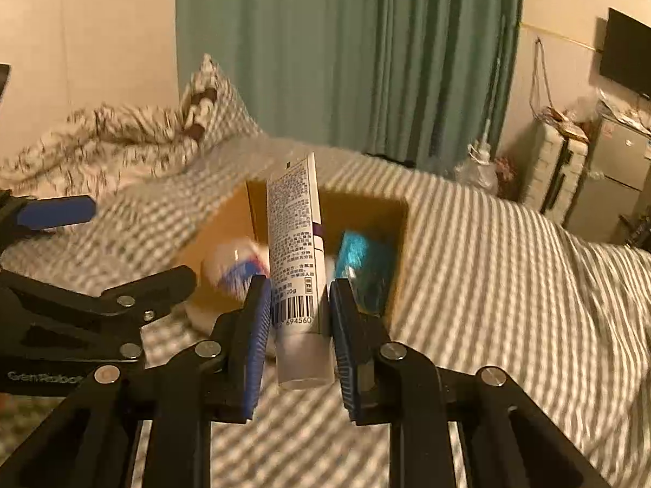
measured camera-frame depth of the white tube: 0.123 m
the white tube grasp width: 0.022 m
